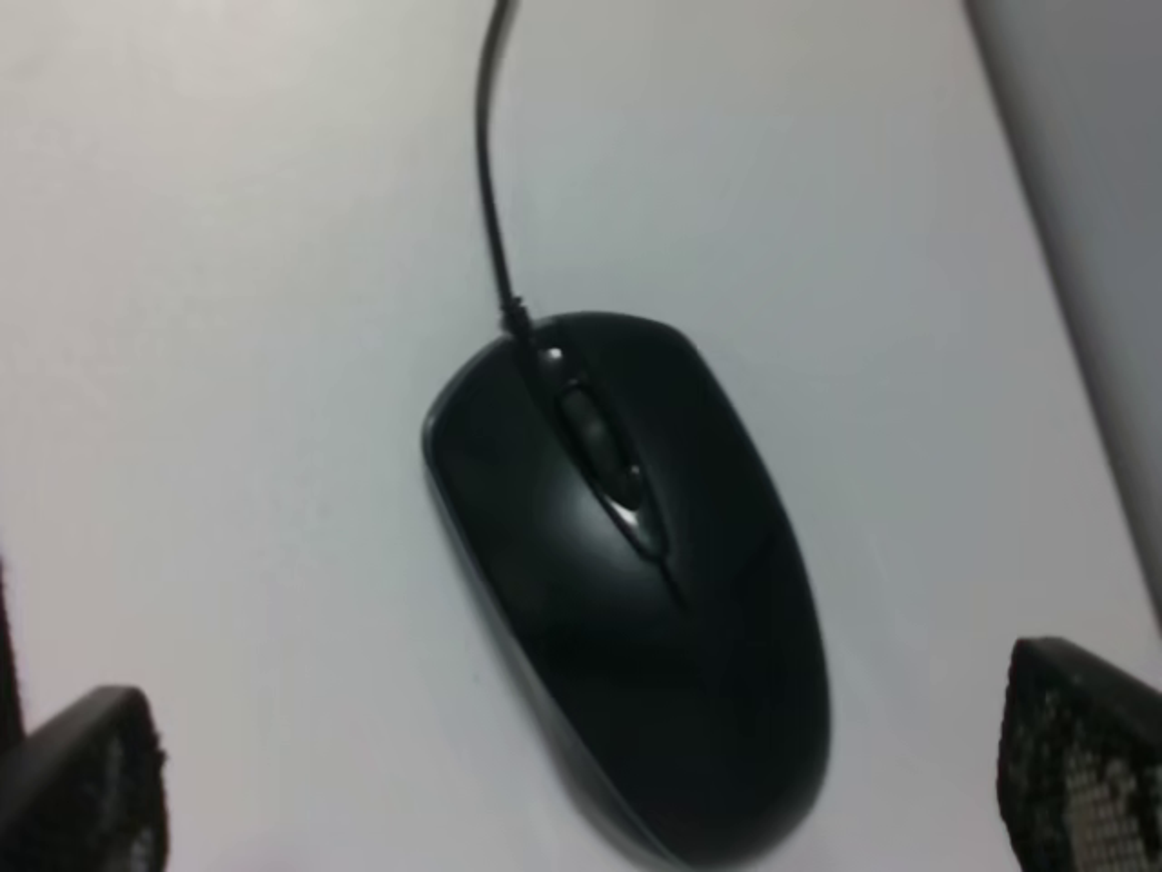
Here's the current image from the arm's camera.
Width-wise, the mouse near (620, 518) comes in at 6 centimetres.
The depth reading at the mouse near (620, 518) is 19 centimetres.
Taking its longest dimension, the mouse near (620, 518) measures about 11 centimetres.
